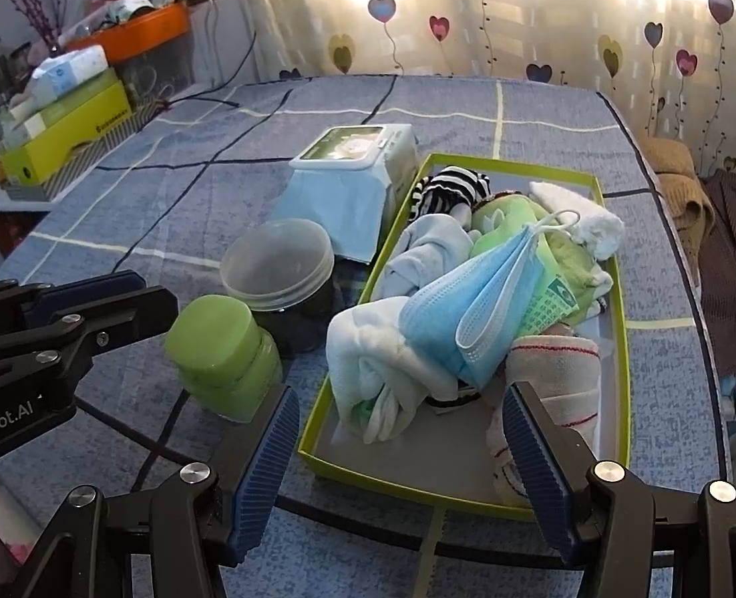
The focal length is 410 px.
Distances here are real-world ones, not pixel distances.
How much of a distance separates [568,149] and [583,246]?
0.221 meters

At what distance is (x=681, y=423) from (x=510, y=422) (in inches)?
6.65

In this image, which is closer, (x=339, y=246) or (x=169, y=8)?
(x=339, y=246)

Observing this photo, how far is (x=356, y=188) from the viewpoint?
27.3 cm

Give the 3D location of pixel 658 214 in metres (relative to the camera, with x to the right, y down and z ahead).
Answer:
(0.255, -0.073, 0.291)

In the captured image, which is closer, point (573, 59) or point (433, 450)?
point (433, 450)

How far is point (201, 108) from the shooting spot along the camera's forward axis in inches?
25.08

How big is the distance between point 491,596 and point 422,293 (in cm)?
15.4

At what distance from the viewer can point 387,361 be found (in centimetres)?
19.1

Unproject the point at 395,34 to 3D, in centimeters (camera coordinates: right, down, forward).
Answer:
(3.9, -44.1, 58.4)

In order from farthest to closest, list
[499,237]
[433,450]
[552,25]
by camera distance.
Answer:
[552,25], [499,237], [433,450]

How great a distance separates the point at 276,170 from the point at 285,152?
0.042 m

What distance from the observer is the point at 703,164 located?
0.608m

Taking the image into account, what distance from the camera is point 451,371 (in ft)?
0.629

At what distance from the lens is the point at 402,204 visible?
300mm

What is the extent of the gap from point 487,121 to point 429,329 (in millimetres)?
383

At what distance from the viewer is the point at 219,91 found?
0.697 m

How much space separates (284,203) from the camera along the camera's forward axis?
28.6 cm

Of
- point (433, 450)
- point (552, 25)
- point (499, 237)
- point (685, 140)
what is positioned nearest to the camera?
point (433, 450)

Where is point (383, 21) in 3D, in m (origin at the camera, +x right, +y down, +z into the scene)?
(0.018, -0.453, 0.562)

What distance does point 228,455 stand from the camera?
0.084m

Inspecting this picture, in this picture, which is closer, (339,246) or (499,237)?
(499,237)

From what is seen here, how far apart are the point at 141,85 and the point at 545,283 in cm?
90.5
